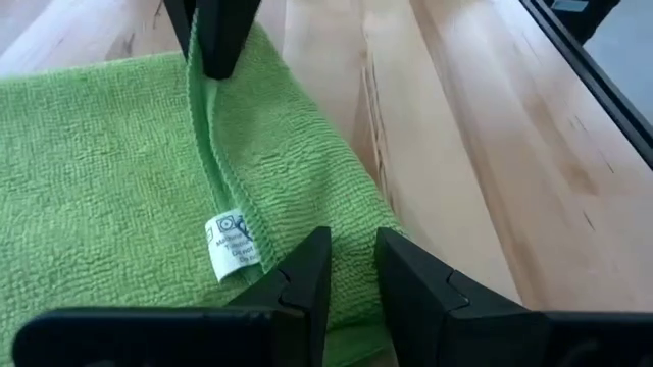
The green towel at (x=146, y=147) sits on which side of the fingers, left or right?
Left, as far as I can tell.

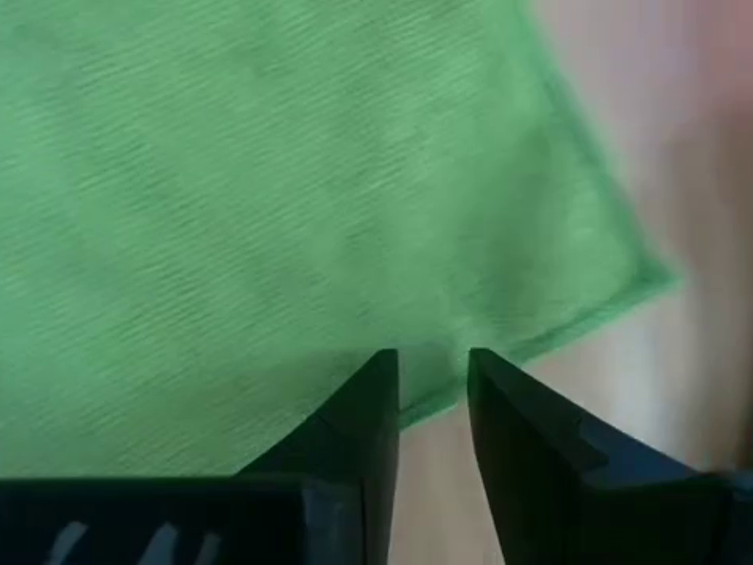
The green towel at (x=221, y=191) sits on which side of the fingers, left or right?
Left, as far as I can tell.

